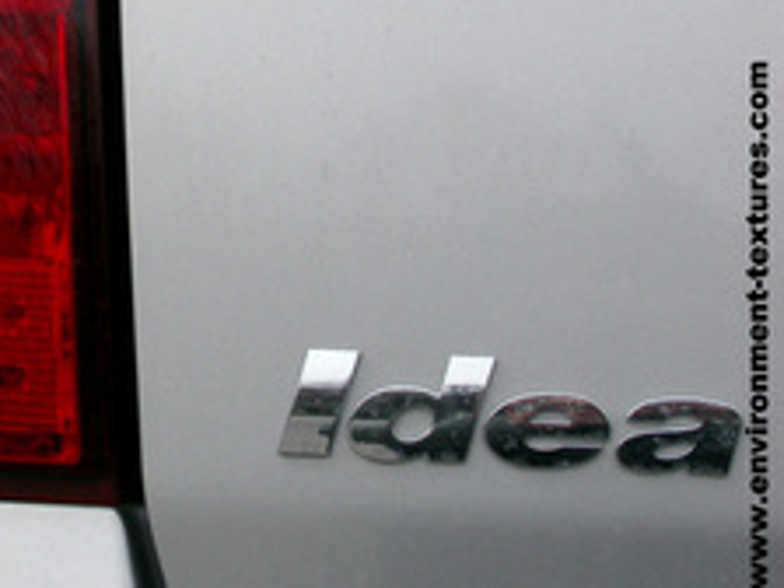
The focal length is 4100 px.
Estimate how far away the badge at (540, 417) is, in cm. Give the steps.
Endpoints: (290, 402), (744, 425)
Real size ≈ 14.5 cm
Apparent size = √((744 - 290)² + (425 - 402)²) = 455 px
Distance from the camera = focal length × real size / apparent size = 4100 × 14.5 / 455 = 130.7 cm
